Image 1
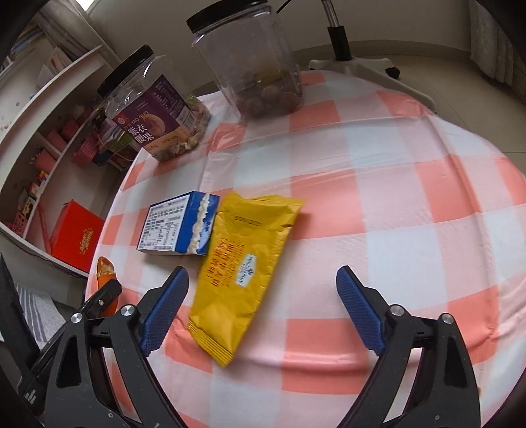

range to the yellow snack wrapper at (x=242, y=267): 14.5 centimeters
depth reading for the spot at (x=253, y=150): 21.0 centimeters
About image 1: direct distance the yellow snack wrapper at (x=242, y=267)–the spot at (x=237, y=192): 7.4 centimeters
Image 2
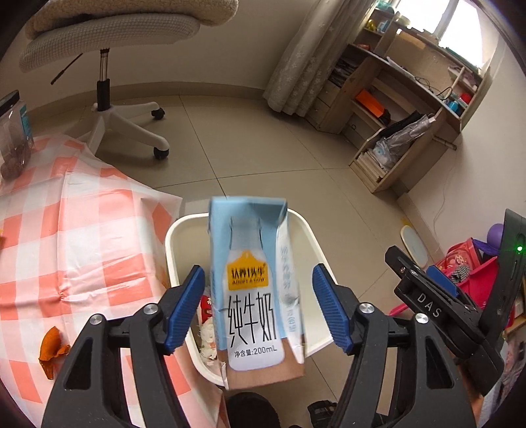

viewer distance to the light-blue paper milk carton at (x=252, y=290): 9.5 centimeters
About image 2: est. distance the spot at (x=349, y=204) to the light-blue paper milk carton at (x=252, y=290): 94.3 centimeters
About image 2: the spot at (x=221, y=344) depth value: 8.1 centimeters
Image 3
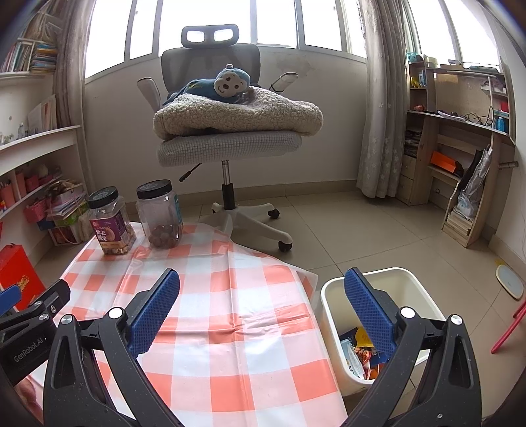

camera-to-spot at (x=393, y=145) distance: 113.8 centimeters
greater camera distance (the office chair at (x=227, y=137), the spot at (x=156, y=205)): the office chair at (x=227, y=137)
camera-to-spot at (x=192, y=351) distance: 24.2 centimeters
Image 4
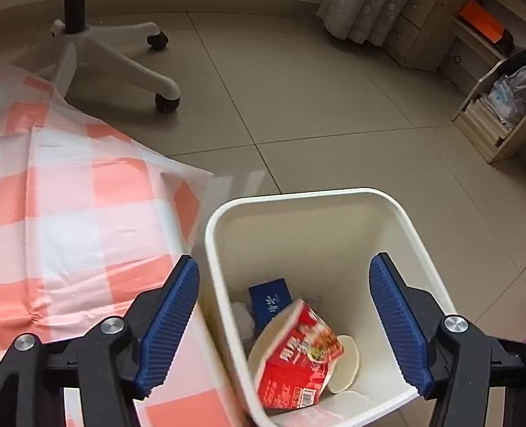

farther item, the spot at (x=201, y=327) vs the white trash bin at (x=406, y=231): the white trash bin at (x=406, y=231)
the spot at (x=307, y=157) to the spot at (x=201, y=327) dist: 59.0 centimeters
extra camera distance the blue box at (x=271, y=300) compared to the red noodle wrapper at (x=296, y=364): 9.8 centimeters
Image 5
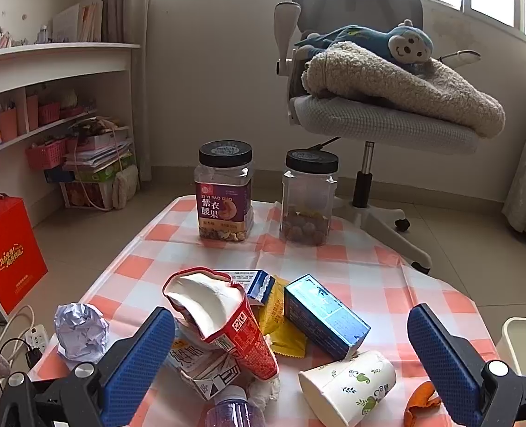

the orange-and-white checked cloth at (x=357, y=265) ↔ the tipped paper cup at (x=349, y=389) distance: 27.3 centimeters
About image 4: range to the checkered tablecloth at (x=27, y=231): 22.9 centimeters
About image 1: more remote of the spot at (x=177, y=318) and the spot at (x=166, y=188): the spot at (x=166, y=188)
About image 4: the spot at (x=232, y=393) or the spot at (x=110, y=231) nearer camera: the spot at (x=232, y=393)
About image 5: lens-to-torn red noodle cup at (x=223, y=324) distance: 22.4 centimeters
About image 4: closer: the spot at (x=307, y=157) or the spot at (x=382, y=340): the spot at (x=382, y=340)
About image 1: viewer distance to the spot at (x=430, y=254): 10.0 centimeters
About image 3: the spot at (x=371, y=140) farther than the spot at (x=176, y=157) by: 65.9 centimeters
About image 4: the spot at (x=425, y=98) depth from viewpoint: 115.5 centimeters
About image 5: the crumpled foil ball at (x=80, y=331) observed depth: 25.7 centimeters
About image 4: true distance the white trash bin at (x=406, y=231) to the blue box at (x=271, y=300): 21.9 centimeters
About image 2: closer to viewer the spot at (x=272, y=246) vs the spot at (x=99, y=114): the spot at (x=272, y=246)
